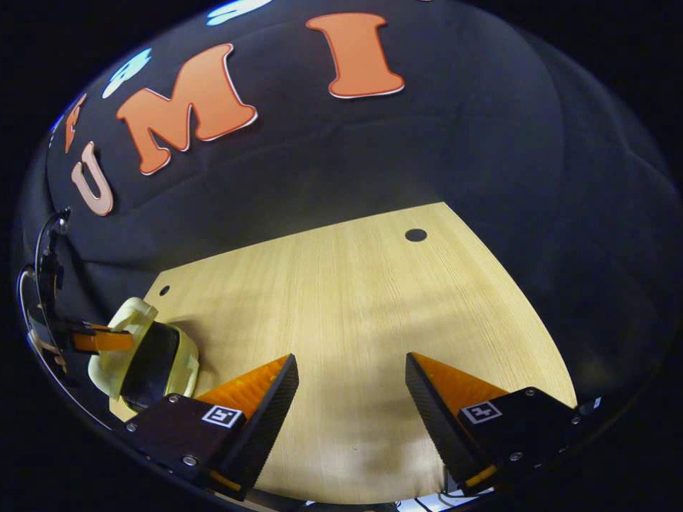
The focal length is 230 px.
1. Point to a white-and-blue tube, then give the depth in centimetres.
I'd need a view that shows the white-and-blue tube, and this one doesn't.
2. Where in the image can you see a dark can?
This photo doesn't show any dark can.
